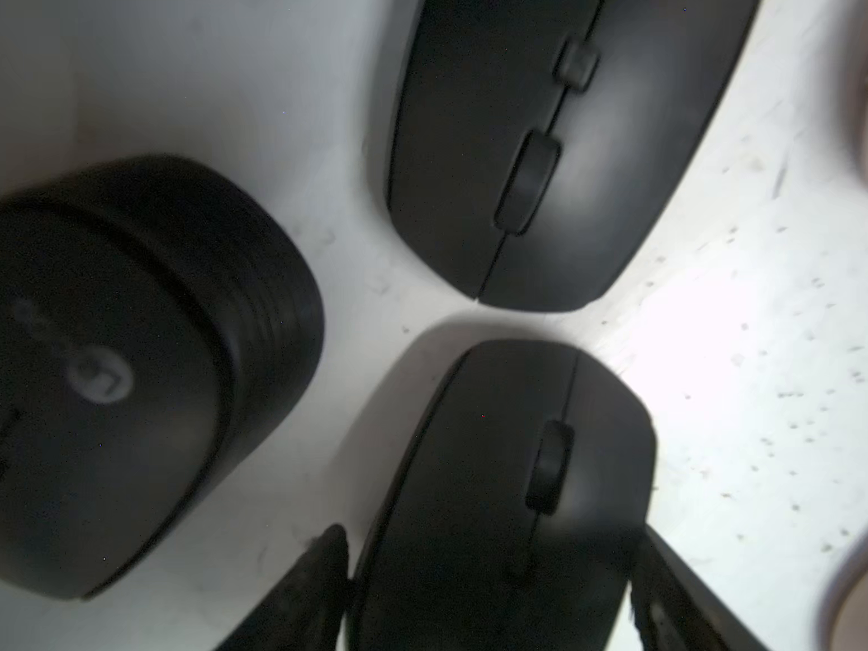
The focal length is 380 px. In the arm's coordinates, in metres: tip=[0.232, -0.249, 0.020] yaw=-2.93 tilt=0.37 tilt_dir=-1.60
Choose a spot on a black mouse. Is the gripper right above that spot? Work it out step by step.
Black mouse: at (554, 115)
Spot straight below the gripper: (483, 520)
Offset right in the image ~ 0.011 m
Offset up in the image ~ 0.088 m
Image right, in the arm's axes = (cos(yaw), sin(yaw)) = (cos(-2.93), sin(-2.93)) = (-0.978, -0.210)
Image up, in the arm's axes = (-sin(yaw), cos(yaw)) = (0.210, -0.978)
Move = offset right * image right + offset up * image up = 0.011 * (-0.978, -0.210) + 0.088 * (0.210, -0.978) = (0.008, -0.088) m
New position = tip + move = (0.232, -0.249) + (0.008, -0.088) = (0.240, -0.337) m
Length of the move = sqrt(0.008**2 + (-0.088)**2) = 0.088 m
Lined up (within 0.02 m)? 0.088 >= 0.02, so no
